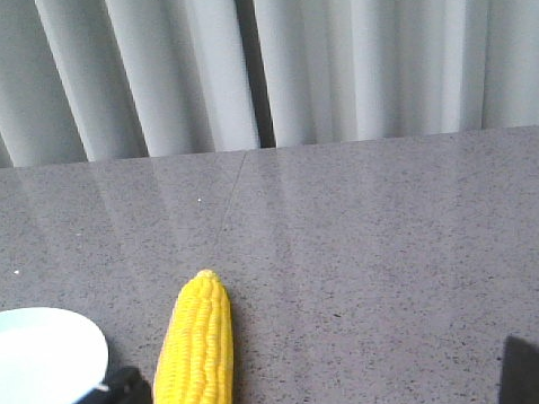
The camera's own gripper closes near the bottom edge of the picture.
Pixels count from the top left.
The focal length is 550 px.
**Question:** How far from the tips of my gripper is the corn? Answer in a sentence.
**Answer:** Right now, the corn is 24.2 cm from the gripper tips.

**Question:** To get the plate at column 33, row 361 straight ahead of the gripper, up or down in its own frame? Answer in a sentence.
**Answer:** In the gripper frame, pointing straight at the plate at column 33, row 361 requires the gripper to move down.

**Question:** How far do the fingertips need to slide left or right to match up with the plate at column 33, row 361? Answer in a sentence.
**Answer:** The left/right displacement of the plate relative to the tool tip is 22.5 cm to the left.

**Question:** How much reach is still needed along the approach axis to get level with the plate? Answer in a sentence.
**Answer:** In the pointing direction, the distance still to close between the jaws and the plate is 27.4 cm.

